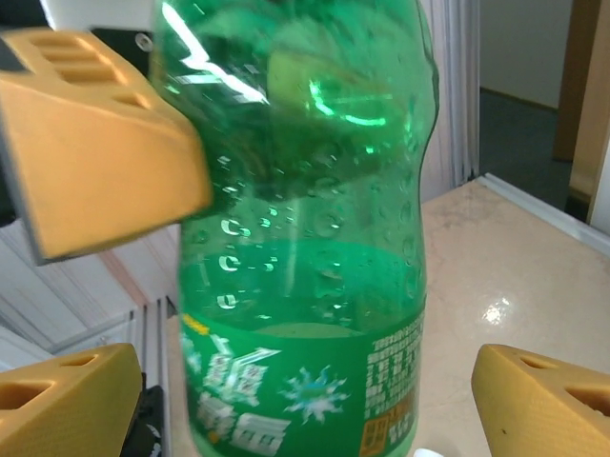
more distant: the surface at 206,32 or the surface at 551,96 ... The surface at 551,96
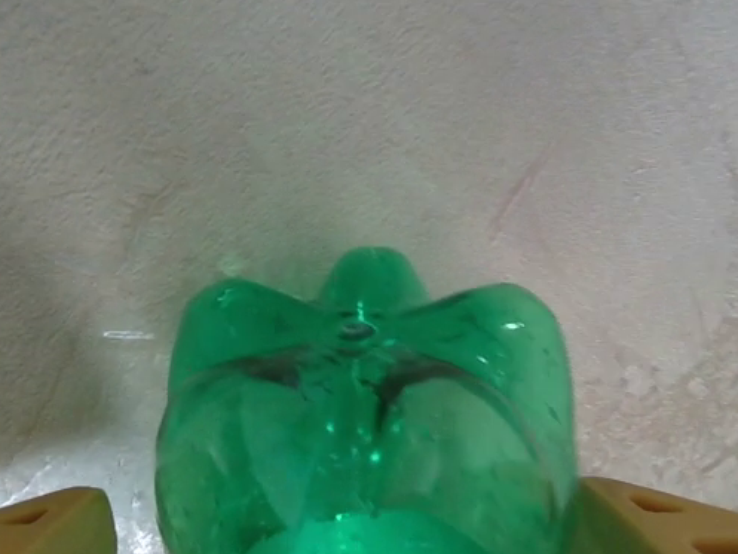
more distant: the surface at 551,354 or the surface at 293,183 ... The surface at 293,183
